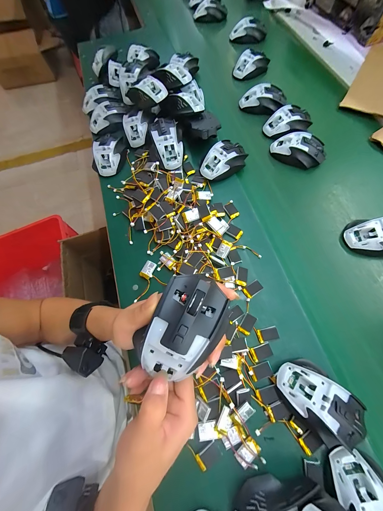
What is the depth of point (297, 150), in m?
0.433
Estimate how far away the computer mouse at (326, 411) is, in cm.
26.8
